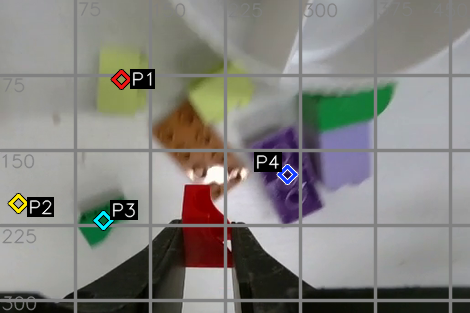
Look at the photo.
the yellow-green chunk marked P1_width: 25 millimeters
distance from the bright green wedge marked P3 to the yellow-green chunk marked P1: 92 millimeters
